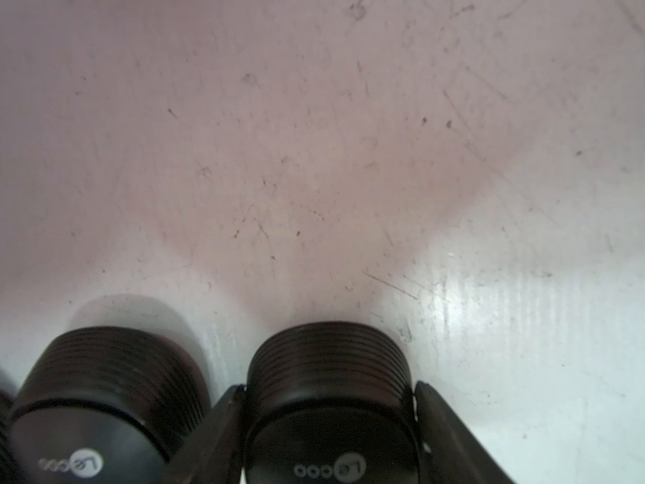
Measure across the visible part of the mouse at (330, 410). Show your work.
Real size ≈ 5.0 cm
Endpoints: (245, 410), (413, 410)
Size in the image = 413 - 245 = 168 px
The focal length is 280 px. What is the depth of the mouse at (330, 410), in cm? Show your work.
Distance from the camera = focal length × real size / size in the image = 280 × 5.0 / 168 = 8.3 cm
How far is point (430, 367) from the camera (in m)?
0.108
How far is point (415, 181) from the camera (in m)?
0.094
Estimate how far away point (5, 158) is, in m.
0.100
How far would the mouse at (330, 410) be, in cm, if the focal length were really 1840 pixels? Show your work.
Distance from the camera = focal length × real size / size in the image = 1840 × 5.0 / 168 = 54.8 cm
